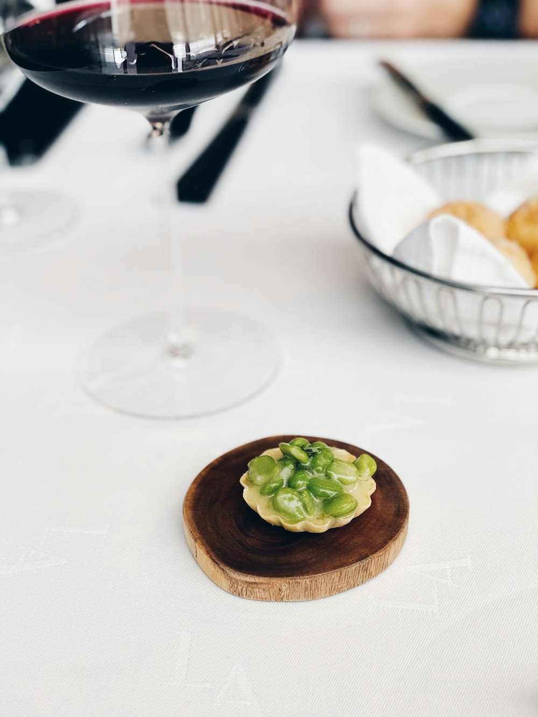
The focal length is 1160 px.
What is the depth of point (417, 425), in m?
0.53
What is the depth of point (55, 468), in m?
0.52
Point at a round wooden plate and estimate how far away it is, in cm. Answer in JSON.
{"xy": [282, 550], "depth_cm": 45.3}
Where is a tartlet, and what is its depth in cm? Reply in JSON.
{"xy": [309, 485], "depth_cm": 45.8}
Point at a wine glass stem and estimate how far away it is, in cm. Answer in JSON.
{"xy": [171, 248], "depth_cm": 57.3}
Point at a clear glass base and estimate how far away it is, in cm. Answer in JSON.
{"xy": [179, 373], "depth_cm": 57.8}
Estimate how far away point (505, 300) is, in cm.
52.0
